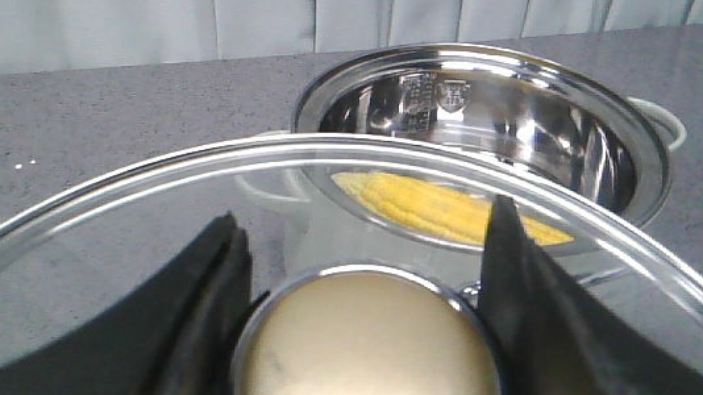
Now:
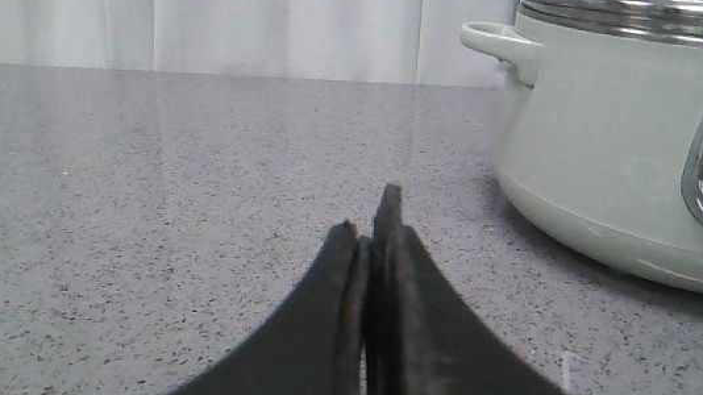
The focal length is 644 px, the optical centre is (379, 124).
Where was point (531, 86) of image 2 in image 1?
[304, 231]
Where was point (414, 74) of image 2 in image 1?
[214, 49]
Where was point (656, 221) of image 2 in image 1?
hidden
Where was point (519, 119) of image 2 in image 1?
[298, 248]
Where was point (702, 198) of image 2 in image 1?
hidden
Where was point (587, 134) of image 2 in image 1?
hidden
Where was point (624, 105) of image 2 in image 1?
hidden
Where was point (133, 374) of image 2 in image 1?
out of view
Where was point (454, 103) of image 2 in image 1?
[258, 94]
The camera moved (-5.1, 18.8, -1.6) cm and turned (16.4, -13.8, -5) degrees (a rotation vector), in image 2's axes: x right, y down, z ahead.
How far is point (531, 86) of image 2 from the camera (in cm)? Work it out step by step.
Match in image 1: (304, 231)
Lens distortion: small
Without the rotation = (304, 231) rotated by (-16.4, 13.8, 5) degrees = (442, 435)
Parallax in y = 435 - 86 = 349 px
Pixels from centre = 435 - 124 = 311 px
Depth = (focal length * move down - pixels from centre * move ahead) / parallax = (644 * 18.8 - 311 * (-1.6)) / 349 = (12107.2 - (-497.6)) / 349 = 12604.8 / 349 = 36.1 cm
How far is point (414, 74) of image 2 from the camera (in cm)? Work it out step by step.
Match in image 1: (214, 49)
Lens distortion: small
Without the rotation = (214, 49) rotated by (-16.4, 13.8, 5) degrees = (372, 228)
Parallax in y = 228 - 74 = 154 px
Pixels from centre = 228 - 124 = 104 px
Depth = (focal length * move down - pixels from centre * move ahead) / parallax = (644 * 18.8 - 104 * (-1.6)) / 154 = (12107.2 - (-166.4)) / 154 = 12273.6 / 154 = 79.7 cm
